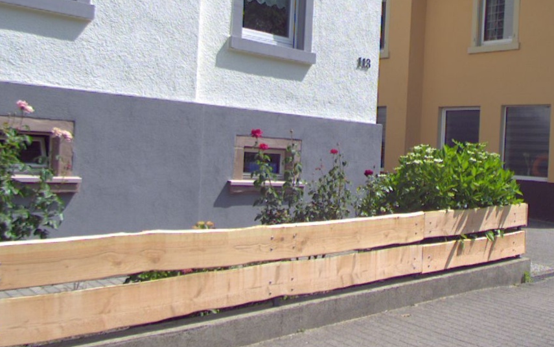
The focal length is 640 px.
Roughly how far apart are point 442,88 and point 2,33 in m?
11.4

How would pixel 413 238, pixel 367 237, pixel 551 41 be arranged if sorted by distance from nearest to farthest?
pixel 367 237 < pixel 413 238 < pixel 551 41

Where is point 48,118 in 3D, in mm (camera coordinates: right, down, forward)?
(-2003, -475, 5849)

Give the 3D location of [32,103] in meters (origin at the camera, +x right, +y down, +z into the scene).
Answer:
(-2.11, -0.59, 5.75)

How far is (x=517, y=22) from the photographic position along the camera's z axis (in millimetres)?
13566

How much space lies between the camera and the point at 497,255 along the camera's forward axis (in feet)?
21.6

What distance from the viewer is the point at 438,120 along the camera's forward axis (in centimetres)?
1524

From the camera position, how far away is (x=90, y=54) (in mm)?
6131

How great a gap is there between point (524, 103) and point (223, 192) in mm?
8926

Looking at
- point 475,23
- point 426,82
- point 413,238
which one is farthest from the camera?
point 426,82

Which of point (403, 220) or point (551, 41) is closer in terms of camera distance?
point (403, 220)

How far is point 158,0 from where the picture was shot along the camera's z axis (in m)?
6.51

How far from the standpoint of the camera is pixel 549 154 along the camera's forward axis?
43.3 ft

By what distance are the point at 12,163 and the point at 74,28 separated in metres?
1.62

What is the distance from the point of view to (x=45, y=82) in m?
5.82

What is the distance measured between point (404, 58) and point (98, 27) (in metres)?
10.4

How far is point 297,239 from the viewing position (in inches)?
189

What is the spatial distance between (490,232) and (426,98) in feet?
30.7

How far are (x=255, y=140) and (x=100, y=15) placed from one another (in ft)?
7.20

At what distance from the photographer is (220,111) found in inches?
281

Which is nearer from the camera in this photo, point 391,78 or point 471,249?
point 471,249

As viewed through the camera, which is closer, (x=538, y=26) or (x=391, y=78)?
(x=538, y=26)

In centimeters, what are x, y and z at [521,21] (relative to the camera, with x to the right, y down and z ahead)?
(531, -316, 1352)
